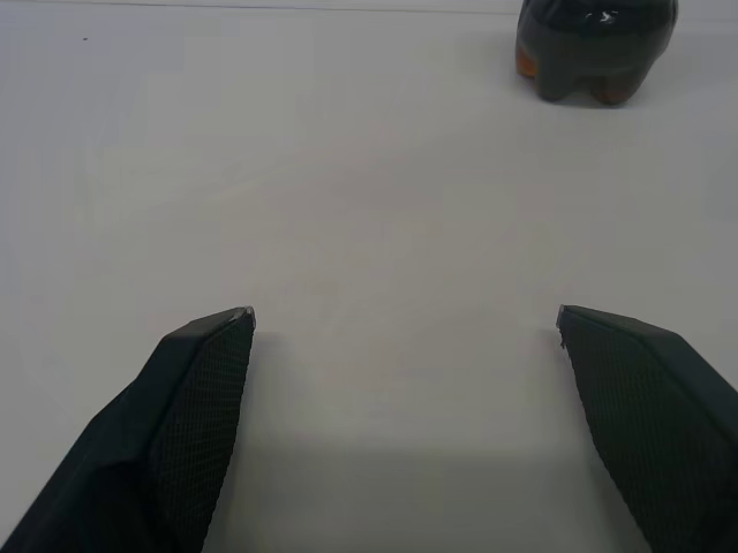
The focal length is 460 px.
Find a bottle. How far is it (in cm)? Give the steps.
Pixel: (603, 45)
Endpoints: (517, 52), (662, 52)
Apparent size = 662 − 517 = 145 px
Actual size ≈ 5.2 cm
Depth = focal length × actual size ÷ apparent size = 460 × 5.2 ÷ 145 = 16.5 cm
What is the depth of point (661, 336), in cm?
7.2
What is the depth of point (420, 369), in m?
0.109
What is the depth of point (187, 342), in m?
0.073
